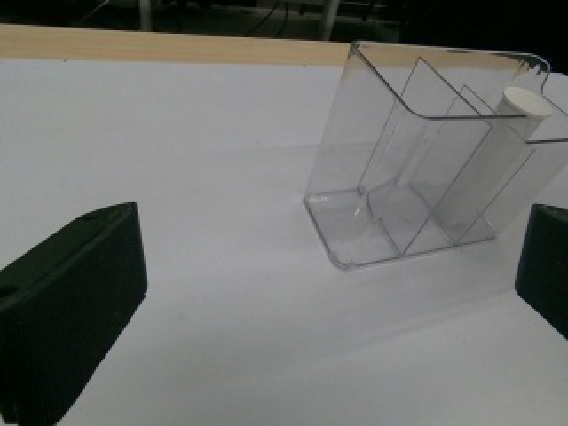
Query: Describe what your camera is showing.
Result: A clear plastic container with compartments, one holding a white cylinder, sits on a white surface between my two dark gripper fingers.
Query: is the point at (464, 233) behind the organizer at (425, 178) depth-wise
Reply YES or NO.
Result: YES
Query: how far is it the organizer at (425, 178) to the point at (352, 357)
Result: 9.0 cm
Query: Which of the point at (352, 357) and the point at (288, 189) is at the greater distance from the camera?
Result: The point at (288, 189)
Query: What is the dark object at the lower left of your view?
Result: one of my gripper's fingers
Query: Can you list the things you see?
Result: clear divided container, white cylinder, white tabletop, gripper fingers
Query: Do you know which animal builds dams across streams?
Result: the beaver
